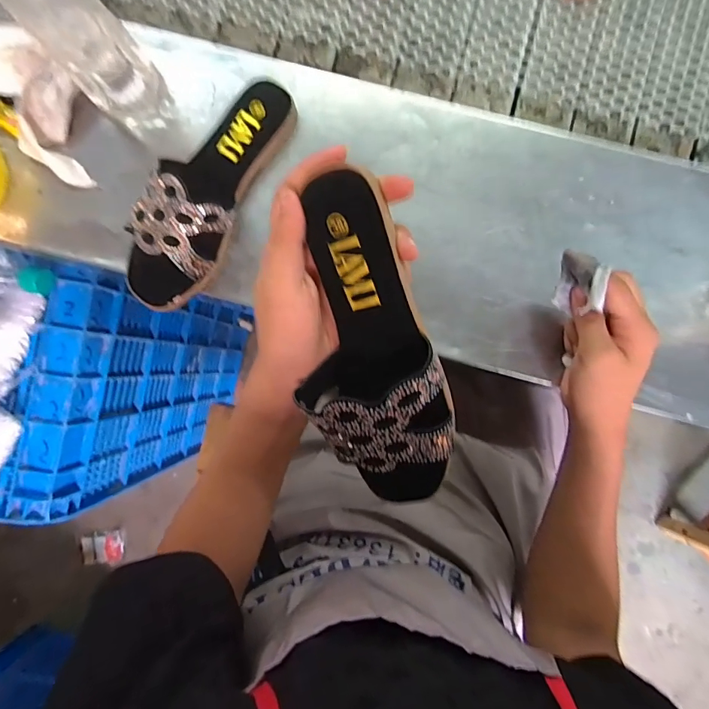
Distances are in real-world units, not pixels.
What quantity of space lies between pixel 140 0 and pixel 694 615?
1614 millimetres

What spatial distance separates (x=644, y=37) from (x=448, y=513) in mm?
552

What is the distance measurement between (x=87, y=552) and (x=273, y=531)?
106.3 centimetres

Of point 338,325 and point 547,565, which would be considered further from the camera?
point 547,565

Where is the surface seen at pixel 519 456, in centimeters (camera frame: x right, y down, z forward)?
(19.7, 11.9, 50.7)

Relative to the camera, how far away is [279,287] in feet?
0.874

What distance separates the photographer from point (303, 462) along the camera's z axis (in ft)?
1.480

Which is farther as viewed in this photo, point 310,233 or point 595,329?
point 595,329

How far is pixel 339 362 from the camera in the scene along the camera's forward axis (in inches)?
11.97

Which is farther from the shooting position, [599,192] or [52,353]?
[52,353]

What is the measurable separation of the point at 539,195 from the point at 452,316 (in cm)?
14.8

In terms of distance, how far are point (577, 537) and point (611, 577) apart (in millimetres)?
47

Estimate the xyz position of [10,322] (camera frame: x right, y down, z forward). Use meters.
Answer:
(-0.413, -0.039, 0.539)

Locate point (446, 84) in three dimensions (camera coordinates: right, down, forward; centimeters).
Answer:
(9.9, -28.9, 45.0)

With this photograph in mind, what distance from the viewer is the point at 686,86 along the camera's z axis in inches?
17.20

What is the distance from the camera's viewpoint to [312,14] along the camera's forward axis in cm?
45.9

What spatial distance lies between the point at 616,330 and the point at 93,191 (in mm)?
507

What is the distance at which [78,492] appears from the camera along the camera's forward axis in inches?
23.34

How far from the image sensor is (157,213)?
1.253 ft

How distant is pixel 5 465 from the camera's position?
1.790 ft

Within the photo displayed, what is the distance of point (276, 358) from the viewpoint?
281mm

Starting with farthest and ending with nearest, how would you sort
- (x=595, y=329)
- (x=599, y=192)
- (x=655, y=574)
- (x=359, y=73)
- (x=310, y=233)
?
1. (x=655, y=574)
2. (x=359, y=73)
3. (x=599, y=192)
4. (x=595, y=329)
5. (x=310, y=233)

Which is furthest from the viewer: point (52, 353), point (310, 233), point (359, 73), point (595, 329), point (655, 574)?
point (655, 574)
